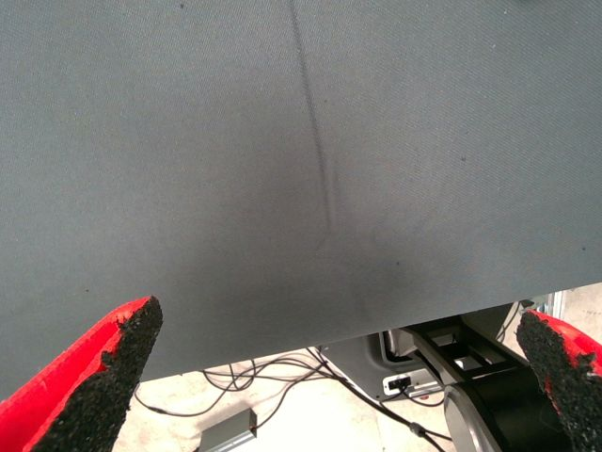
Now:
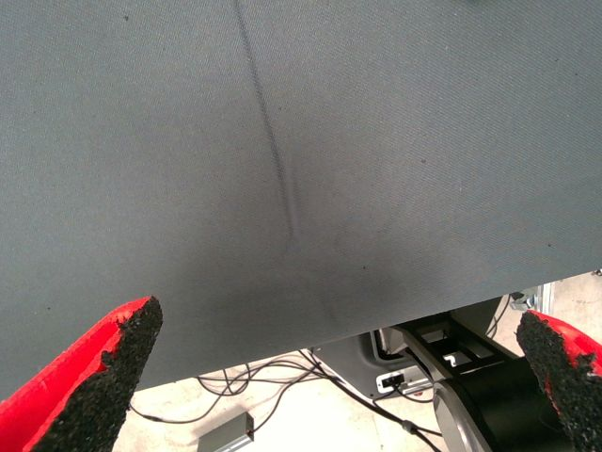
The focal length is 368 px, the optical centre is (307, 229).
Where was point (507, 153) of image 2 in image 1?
[547, 155]
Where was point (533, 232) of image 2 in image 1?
[568, 234]
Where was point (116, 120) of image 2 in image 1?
[164, 106]
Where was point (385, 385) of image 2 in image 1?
[391, 387]
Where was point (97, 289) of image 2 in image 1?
[135, 273]
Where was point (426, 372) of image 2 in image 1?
[436, 375]
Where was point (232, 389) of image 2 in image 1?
[237, 384]
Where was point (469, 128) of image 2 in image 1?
[511, 128]
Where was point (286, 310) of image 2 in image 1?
[318, 302]
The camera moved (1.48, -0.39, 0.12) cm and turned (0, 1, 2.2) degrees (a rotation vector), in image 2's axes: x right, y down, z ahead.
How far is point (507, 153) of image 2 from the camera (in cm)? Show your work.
Match in image 1: (547, 155)
Lens distortion: small
Without the rotation = (547, 155) rotated by (0, -1, -2.2) degrees = (535, 147)
Parallax in x = 535 - 507 = 28 px
Pixels from centre = 535 - 307 = 228 px
Depth = (focal length · move right - pixels from centre · move ahead) / parallax = (368 · 1.48 - 228 · 0.12) / 28 = (544.64 - 27.36) / 28 = 517.28 / 28 = 18.5 cm
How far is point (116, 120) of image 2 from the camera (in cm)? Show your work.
Match in image 1: (164, 106)
Lens distortion: small
Without the rotation = (164, 106) rotated by (0, -1, -2.2) degrees = (152, 111)
Parallax in x = 152 - 116 = 36 px
Pixels from centre = 152 - 307 = -155 px
Depth = (focal length · move right - pixels from centre · move ahead) / parallax = (368 · 1.48 - (-155) · 0.12) / 36 = (544.64 - (-18.6)) / 36 = 563.24 / 36 = 15.6 cm
